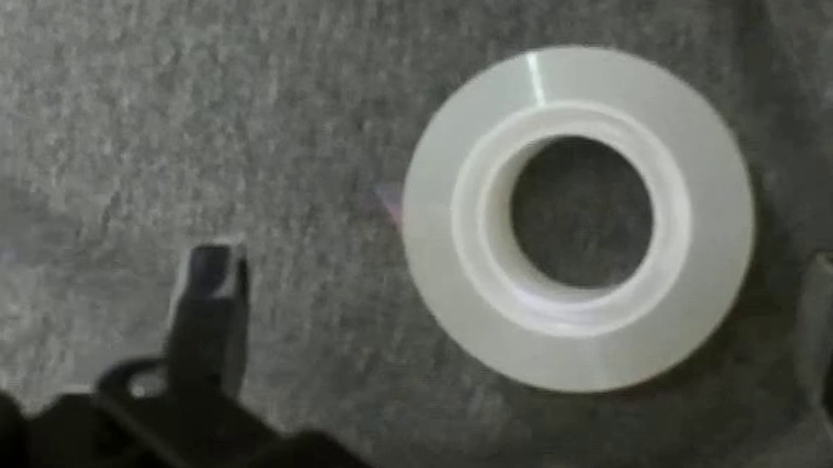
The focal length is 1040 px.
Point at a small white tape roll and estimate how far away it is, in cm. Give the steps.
Pixel: (569, 337)
Edge pixels: (402, 219), (754, 219)
Size in pixels = 754 - 402 = 352 px
Actual size ≈ 6.1 cm
Distance from the camera = focal length × actual size / size in pixels = 1040 × 6.1 / 352 = 18.0 cm
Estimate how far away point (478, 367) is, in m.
0.192
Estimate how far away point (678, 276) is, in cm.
17.5
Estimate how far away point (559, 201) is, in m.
0.186
